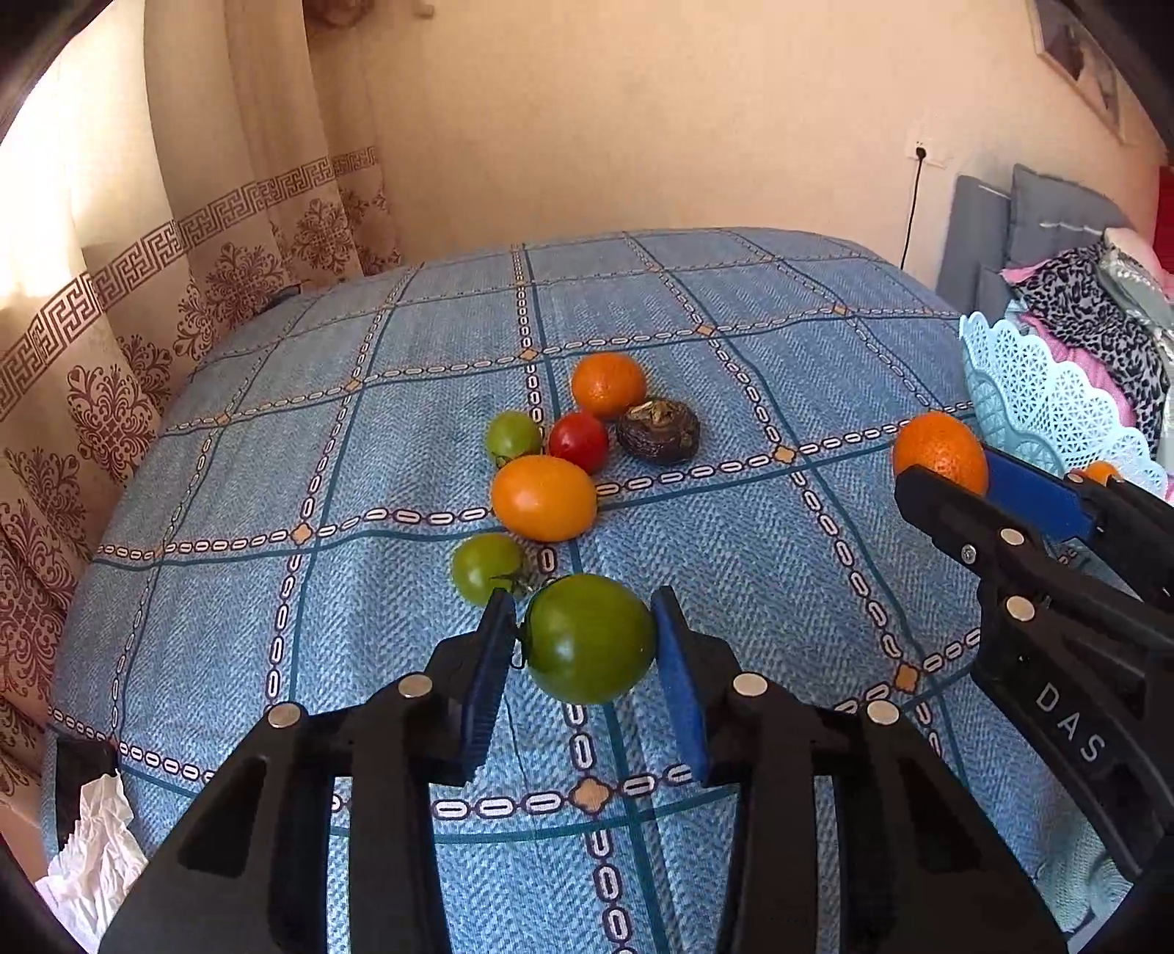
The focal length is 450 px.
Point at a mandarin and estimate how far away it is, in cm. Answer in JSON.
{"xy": [607, 382], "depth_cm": 22.8}
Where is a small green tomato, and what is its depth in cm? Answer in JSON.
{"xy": [485, 566], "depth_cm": 16.0}
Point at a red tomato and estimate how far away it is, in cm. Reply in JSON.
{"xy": [577, 440], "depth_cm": 20.8}
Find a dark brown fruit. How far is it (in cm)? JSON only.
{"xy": [658, 428], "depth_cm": 20.9}
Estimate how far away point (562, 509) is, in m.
0.179
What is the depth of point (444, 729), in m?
0.069
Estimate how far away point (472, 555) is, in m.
0.162
